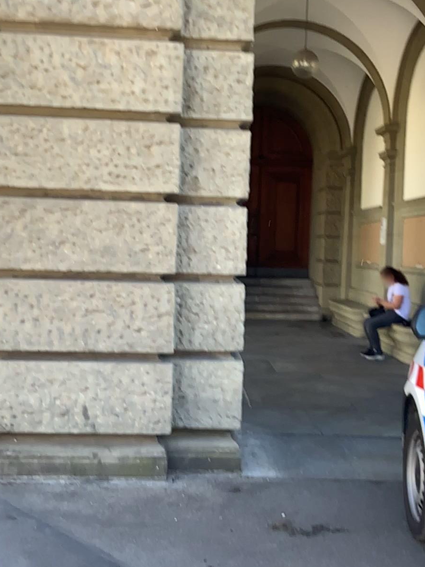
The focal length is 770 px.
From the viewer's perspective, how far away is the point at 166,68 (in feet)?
15.9

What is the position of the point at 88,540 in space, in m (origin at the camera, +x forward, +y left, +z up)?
(3.90, 0.62, -1.28)

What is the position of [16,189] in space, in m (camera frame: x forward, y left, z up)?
(4.77, 1.21, 0.58)

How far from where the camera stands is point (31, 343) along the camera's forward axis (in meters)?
4.82

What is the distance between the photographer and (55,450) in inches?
193

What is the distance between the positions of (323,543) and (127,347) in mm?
1721

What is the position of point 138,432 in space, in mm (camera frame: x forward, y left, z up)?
(4926, 471, -947)

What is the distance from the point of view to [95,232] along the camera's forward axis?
4.82m

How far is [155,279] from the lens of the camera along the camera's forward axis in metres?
4.91

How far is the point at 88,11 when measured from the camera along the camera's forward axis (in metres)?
4.73

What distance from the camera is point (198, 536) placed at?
400 cm

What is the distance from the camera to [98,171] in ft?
15.7

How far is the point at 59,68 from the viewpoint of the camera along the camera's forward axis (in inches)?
187
